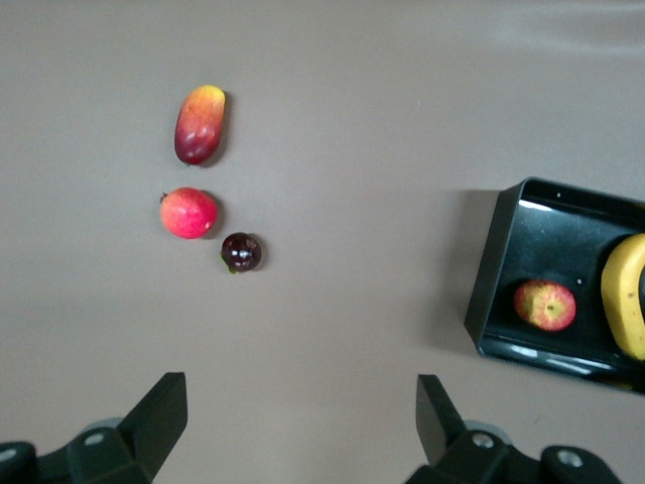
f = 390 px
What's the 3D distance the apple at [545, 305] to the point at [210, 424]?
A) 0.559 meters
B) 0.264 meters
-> A)
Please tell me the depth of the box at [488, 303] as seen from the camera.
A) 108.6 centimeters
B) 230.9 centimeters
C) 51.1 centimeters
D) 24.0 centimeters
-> C)
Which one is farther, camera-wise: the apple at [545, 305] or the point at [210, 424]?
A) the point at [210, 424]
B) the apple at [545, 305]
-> A)
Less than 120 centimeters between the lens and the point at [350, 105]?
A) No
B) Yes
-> B)
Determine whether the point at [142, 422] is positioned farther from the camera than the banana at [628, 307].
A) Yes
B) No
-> B)
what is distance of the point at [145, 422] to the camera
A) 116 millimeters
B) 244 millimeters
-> A)
